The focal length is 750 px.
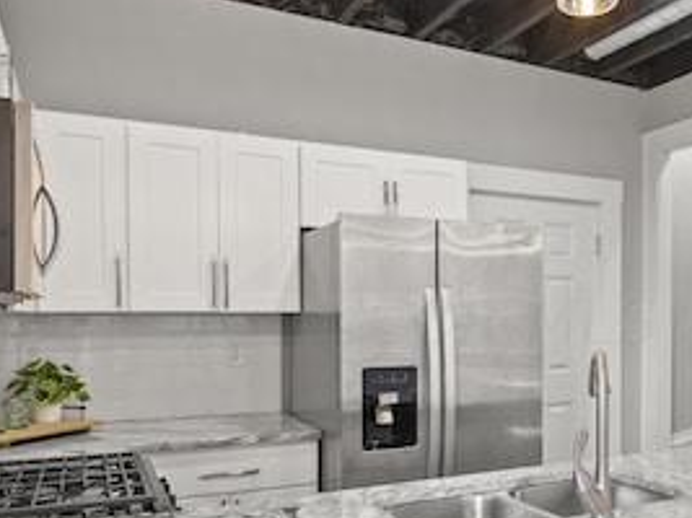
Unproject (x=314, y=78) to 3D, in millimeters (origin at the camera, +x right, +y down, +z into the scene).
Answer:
(-121, -891, 3944)

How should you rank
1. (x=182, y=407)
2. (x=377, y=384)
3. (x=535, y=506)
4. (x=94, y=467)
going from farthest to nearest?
(x=182, y=407), (x=377, y=384), (x=94, y=467), (x=535, y=506)

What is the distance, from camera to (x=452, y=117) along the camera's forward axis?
419 cm

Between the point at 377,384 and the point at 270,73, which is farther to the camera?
the point at 270,73

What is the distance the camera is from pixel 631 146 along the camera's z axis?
458cm

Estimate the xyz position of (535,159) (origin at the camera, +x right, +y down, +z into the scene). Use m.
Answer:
(1.13, -0.59, 4.36)

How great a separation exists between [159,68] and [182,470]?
183 cm

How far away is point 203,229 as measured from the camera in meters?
3.40

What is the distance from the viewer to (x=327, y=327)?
10.4 ft

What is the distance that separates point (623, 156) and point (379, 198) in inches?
73.4

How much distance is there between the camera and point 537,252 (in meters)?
3.28

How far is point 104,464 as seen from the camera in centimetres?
245

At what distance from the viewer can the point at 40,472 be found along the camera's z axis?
7.80 ft

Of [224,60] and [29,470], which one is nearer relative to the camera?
[29,470]

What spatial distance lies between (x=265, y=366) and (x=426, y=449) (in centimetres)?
102

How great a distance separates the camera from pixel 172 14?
12.3 ft

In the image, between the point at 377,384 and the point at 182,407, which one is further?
the point at 182,407

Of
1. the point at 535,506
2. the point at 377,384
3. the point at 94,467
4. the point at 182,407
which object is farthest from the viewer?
the point at 182,407

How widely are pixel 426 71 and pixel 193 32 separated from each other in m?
1.19

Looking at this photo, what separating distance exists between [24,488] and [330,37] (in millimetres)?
2647

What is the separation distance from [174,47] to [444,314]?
178cm

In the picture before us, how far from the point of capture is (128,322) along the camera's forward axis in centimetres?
358

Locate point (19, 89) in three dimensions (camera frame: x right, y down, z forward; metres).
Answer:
(-1.28, -0.67, 3.44)
